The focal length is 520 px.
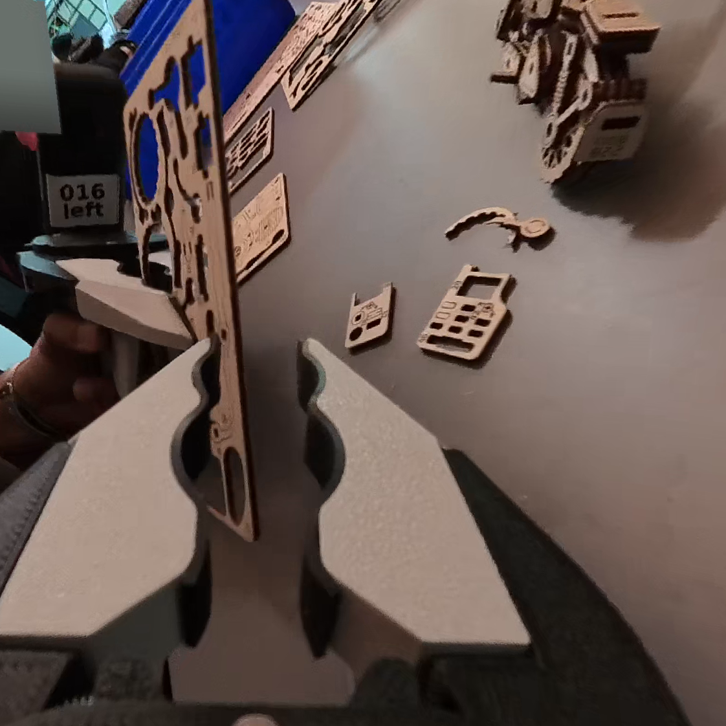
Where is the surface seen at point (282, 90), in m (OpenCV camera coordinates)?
(-0.080, -0.254, 0.497)

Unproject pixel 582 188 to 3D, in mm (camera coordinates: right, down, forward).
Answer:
(72, -59, 200)

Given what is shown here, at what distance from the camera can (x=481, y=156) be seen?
0.246m

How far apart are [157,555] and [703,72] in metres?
0.218

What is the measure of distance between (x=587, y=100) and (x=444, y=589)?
15.4 cm

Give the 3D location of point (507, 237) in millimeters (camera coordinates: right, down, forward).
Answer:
(50, -46, 210)

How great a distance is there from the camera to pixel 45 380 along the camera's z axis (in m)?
0.289

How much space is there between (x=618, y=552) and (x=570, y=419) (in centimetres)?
3.7

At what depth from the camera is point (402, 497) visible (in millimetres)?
85

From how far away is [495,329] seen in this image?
0.611 ft

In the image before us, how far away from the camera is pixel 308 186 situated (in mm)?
349

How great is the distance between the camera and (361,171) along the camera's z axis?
0.310m

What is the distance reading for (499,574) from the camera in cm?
7.5

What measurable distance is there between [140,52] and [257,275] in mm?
574

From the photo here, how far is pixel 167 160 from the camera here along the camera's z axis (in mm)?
181

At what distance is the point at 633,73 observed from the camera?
215mm
